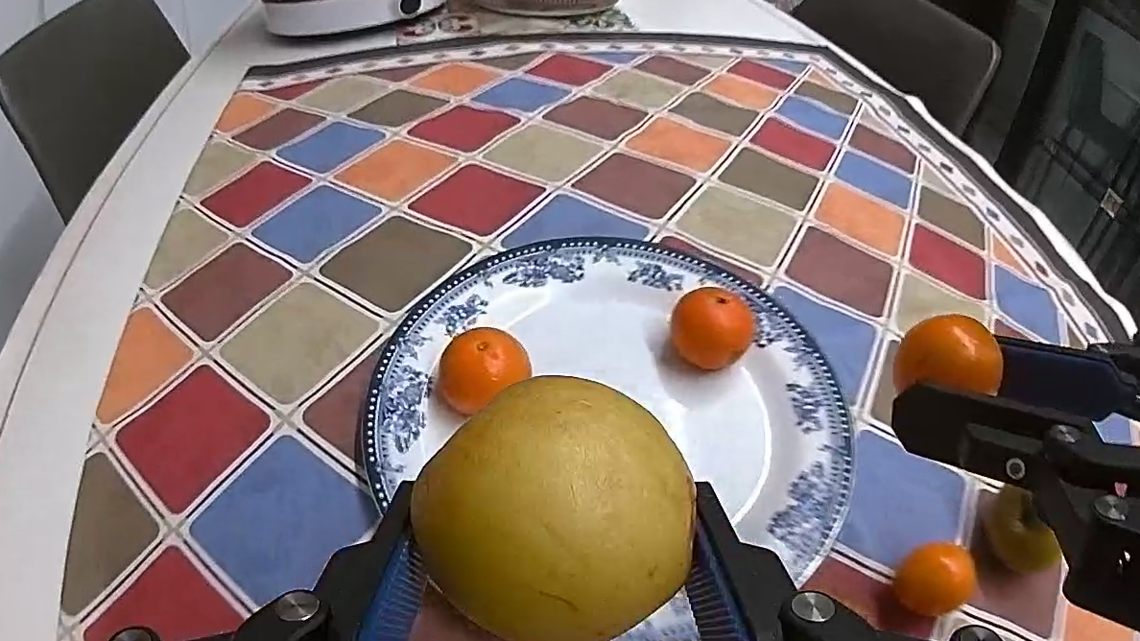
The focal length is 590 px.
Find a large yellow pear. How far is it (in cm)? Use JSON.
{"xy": [552, 517], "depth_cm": 7.9}
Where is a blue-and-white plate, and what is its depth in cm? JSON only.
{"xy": [765, 427], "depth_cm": 25.9}
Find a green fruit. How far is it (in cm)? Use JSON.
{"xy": [1027, 548], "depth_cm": 18.7}
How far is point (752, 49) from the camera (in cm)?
62.9
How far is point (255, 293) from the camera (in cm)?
31.3
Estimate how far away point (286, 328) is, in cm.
29.6
